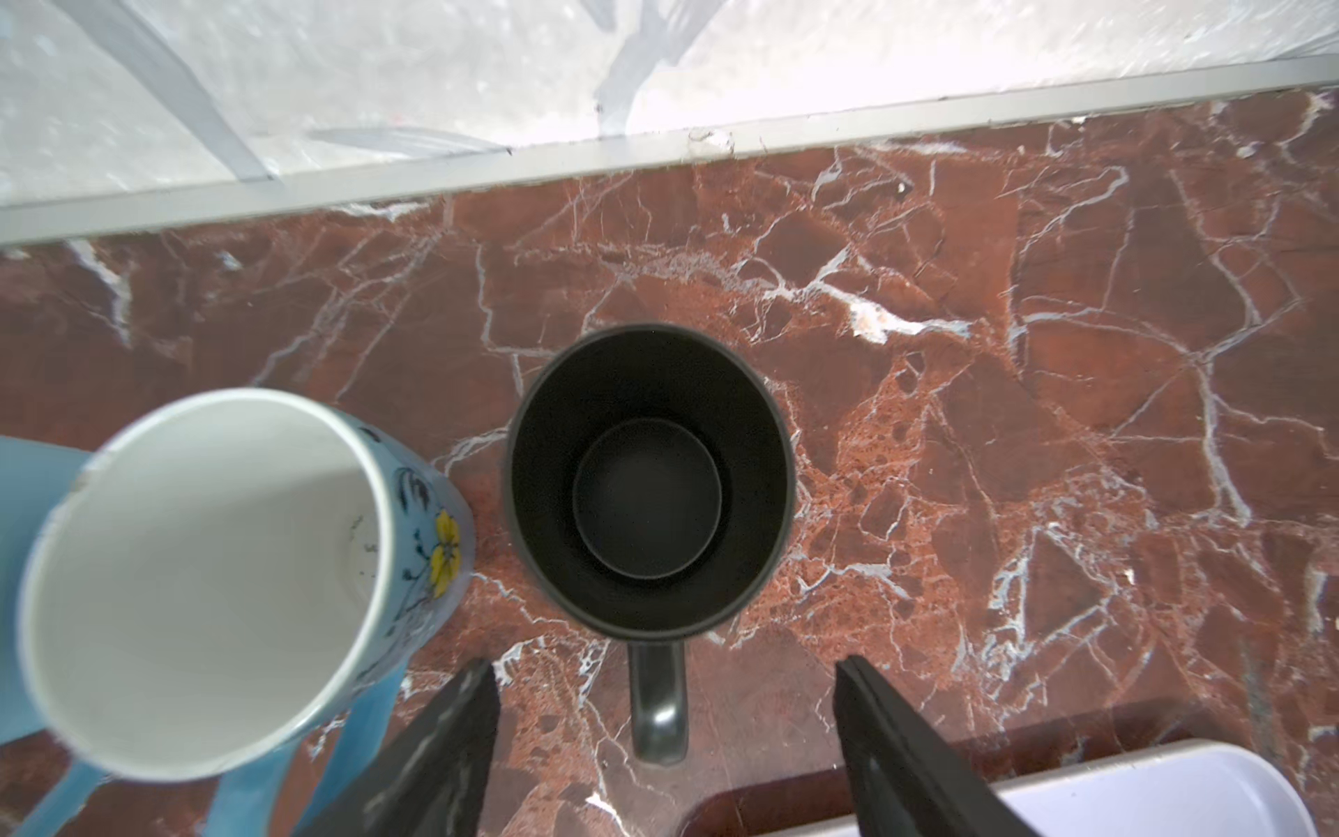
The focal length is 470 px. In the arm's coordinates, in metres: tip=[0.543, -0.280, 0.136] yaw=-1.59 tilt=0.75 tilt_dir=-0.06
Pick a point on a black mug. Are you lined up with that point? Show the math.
Black mug: at (648, 472)
Going straight down, the gripper lands at: (656, 650)
Offset right in the image ~ -0.001 m
Offset up in the image ~ 0.061 m
Image right, in the arm's axes = (cos(yaw), sin(yaw)) = (cos(-1.59), sin(-1.59)) = (-0.019, -1.000)
Image up, in the arm's axes = (-sin(yaw), cos(yaw)) = (1.000, -0.019)
Move = offset right * image right + offset up * image up = -0.001 * (-0.019, -1.000) + 0.061 * (1.000, -0.019) = (0.061, 0.000) m
New position = tip + move = (0.543, -0.280) + (0.061, 0.000) = (0.604, -0.280) m
Length of the move = sqrt(0.061**2 + 0.000**2) = 0.061 m
Lined up (within 0.02 m)? 0.061 >= 0.02, so no
